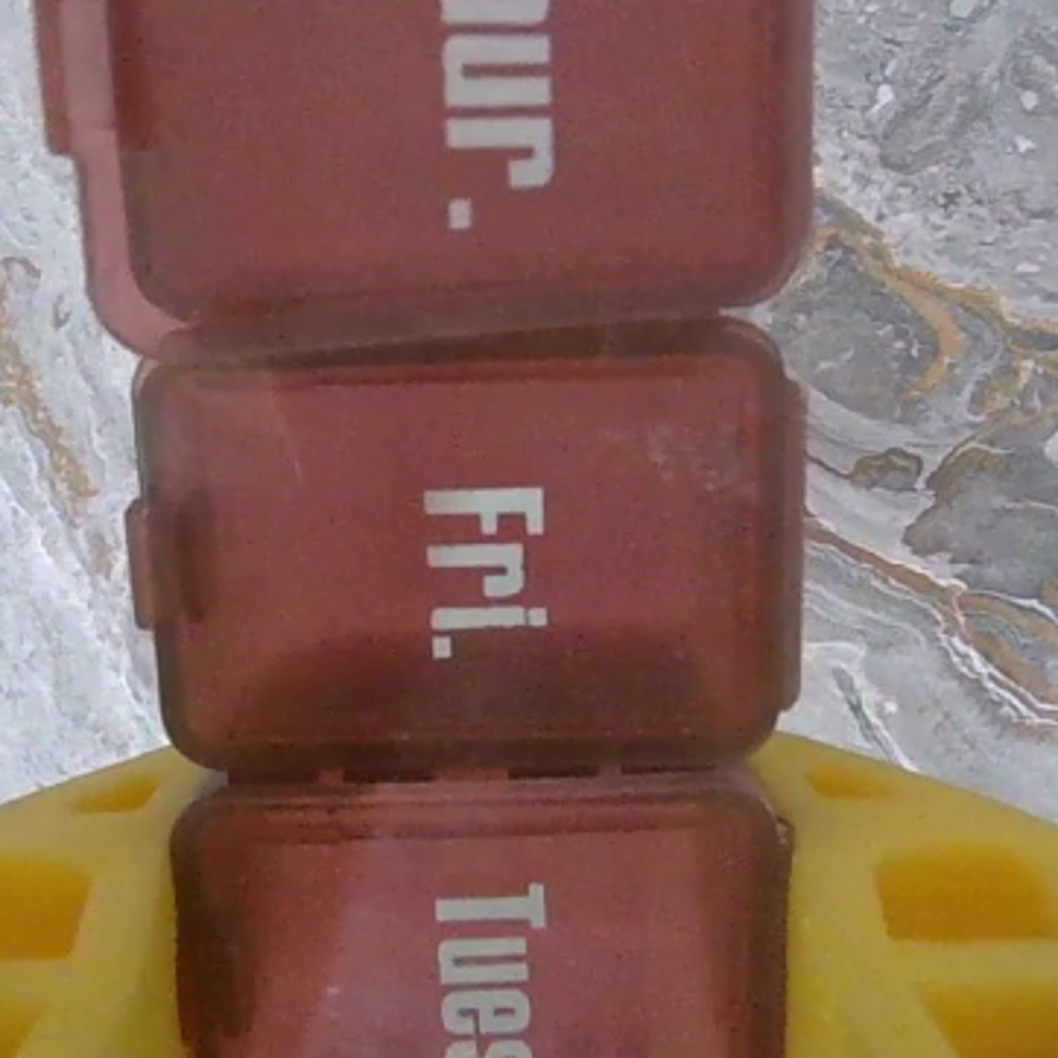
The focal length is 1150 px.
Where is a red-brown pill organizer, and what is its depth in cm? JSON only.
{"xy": [425, 30], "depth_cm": 6.2}
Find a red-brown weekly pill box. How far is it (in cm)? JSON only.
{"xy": [492, 553], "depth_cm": 6.8}
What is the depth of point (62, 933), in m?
0.072
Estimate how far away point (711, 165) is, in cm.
6.4
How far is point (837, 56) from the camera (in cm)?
18.5
